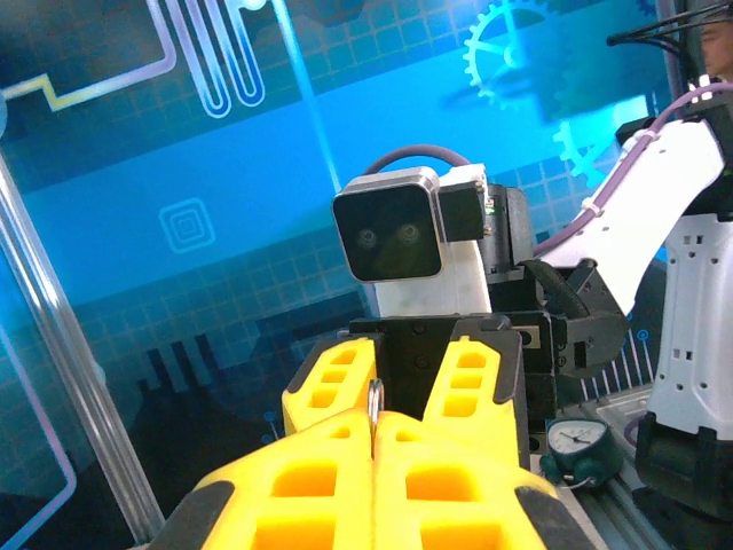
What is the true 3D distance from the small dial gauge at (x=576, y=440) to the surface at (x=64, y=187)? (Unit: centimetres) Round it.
83 centimetres.
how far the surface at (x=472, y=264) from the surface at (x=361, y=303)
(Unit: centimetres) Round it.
54 centimetres.
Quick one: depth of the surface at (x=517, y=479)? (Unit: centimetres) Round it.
6 centimetres.
